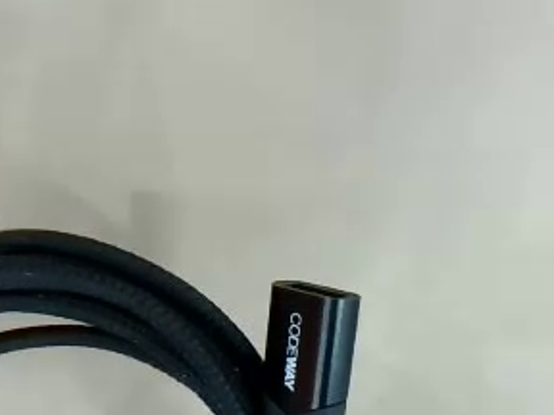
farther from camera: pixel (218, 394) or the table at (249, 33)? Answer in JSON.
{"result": "table at (249, 33)"}

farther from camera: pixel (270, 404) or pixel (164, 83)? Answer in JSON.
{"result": "pixel (164, 83)"}

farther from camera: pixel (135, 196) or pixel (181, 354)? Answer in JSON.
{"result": "pixel (135, 196)"}

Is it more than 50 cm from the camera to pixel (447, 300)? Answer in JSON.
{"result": false}

